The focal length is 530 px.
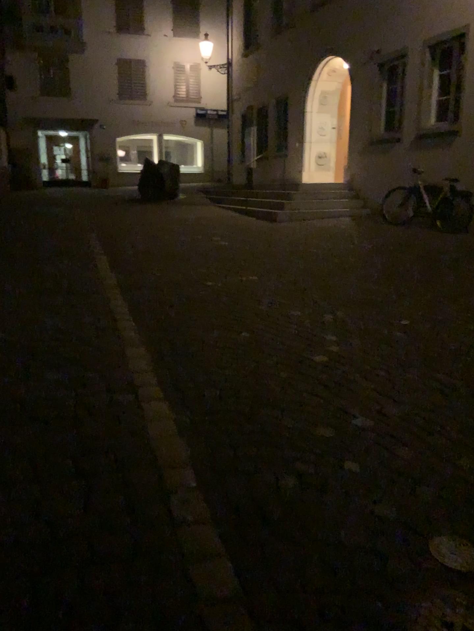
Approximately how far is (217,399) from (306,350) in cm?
95

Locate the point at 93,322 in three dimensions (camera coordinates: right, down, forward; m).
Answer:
(-1.12, 0.11, 4.13)

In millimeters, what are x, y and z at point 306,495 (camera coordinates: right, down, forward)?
(284, 757, 2129)

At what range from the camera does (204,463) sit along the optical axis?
2359 millimetres

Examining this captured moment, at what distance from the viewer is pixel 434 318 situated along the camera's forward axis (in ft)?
14.4

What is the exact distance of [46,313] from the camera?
4309 mm

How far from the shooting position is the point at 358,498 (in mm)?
2121

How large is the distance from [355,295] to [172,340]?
6.50 ft

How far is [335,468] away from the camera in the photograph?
2.32 m

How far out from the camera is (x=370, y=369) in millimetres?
3363

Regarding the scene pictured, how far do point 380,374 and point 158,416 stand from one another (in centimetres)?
143

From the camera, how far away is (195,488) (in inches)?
85.4

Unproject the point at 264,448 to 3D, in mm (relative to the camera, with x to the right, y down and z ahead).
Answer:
(132, 657, 2465)

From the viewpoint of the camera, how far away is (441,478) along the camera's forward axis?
7.36 feet

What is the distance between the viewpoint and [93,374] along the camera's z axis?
3.18 meters
